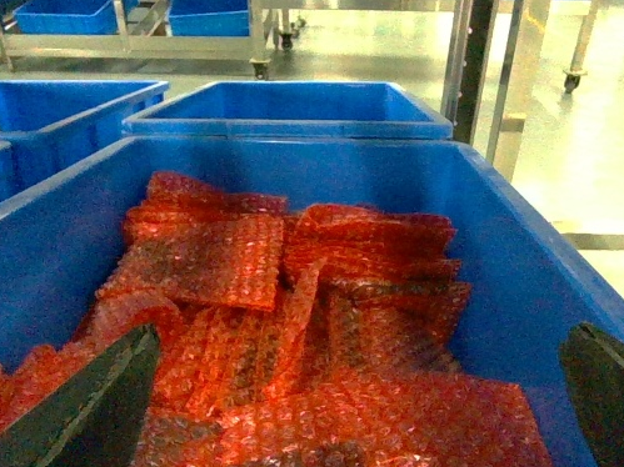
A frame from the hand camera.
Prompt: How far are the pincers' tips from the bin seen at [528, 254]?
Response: 22.9 cm.

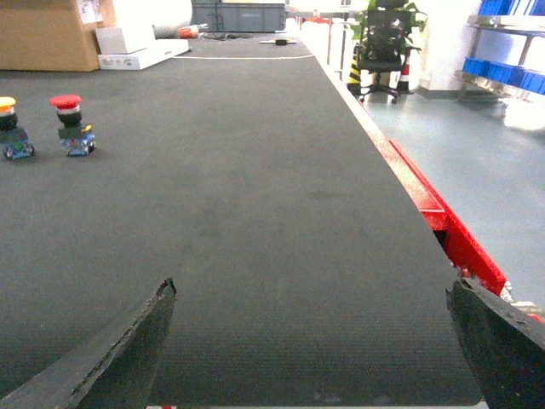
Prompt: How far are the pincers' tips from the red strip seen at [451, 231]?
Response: 31.6 cm.

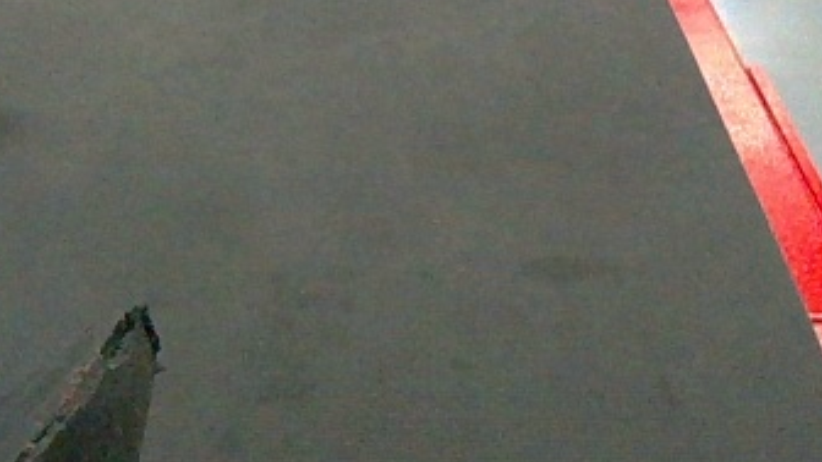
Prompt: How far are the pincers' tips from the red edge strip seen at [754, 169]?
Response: 44.2 cm.

